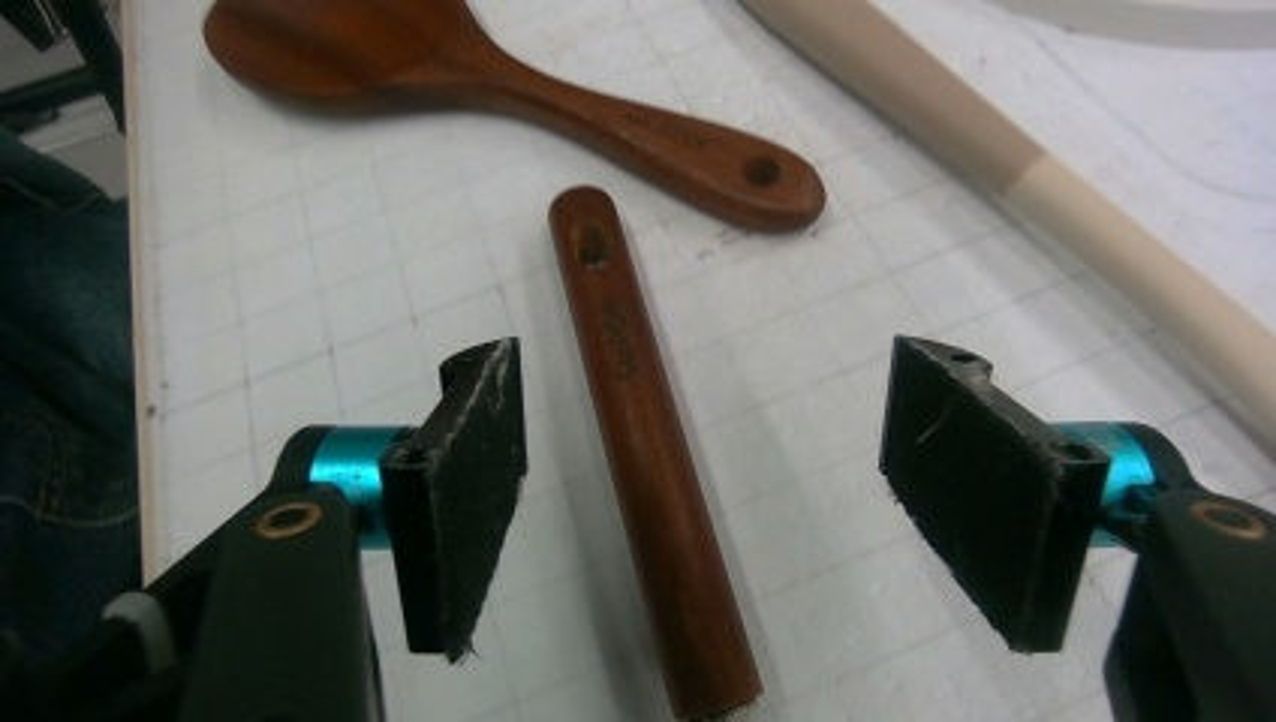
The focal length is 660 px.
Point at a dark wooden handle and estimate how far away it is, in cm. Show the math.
Location: (633, 407)
Opposite edges: (610, 464), (684, 441)
Size in pixels = sqrt((684 - 610)**2 + (464 - 441)**2) = 77 px
Actual size ~ 1.7 cm
Depth = focal length * actual size / size in pixels = 660 * 1.7 / 77 = 14.6 cm
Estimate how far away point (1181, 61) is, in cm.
18.4
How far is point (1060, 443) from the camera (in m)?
0.069
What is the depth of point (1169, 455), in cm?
7.4
